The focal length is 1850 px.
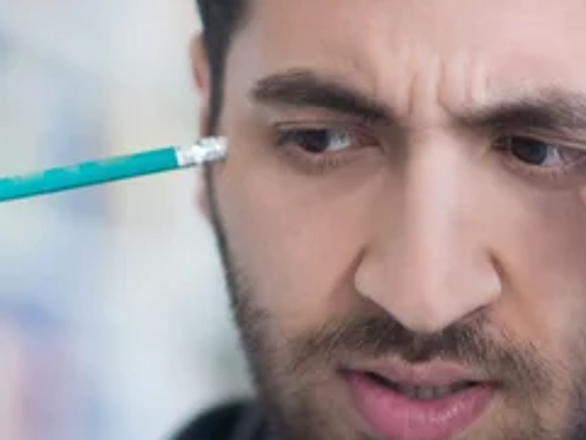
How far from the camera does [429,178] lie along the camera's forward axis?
1114 mm

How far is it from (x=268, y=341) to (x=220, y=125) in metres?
0.17

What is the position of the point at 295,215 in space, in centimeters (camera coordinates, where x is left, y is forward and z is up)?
(0, 120, 0)

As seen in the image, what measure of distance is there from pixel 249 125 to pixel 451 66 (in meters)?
0.17

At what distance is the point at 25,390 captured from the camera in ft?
10.9

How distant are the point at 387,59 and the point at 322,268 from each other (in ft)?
0.47

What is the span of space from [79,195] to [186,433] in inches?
77.0

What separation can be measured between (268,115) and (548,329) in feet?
0.76

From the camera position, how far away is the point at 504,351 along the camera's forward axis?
1.14m

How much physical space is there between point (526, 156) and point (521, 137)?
0.01 m

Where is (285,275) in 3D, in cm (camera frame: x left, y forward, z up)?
(0, 121, -4)

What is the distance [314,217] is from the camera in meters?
1.19

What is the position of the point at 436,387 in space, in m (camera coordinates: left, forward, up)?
(-0.09, 1.16, -0.11)

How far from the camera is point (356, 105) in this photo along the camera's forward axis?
1.15 m

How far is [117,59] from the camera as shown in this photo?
3.63 meters

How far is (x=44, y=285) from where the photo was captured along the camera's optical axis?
3.34 meters

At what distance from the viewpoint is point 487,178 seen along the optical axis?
1132mm

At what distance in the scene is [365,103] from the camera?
1145 millimetres
